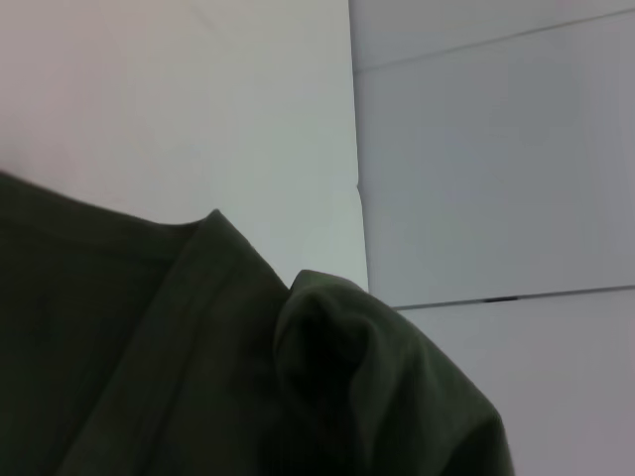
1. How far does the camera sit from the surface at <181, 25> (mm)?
423 mm
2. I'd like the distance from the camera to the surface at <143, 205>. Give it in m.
0.348 m
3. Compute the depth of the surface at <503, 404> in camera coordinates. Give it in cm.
73.4 cm
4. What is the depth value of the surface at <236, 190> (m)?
0.467 m
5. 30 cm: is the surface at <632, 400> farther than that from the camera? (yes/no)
Yes
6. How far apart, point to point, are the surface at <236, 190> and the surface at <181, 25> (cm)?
12.4 cm
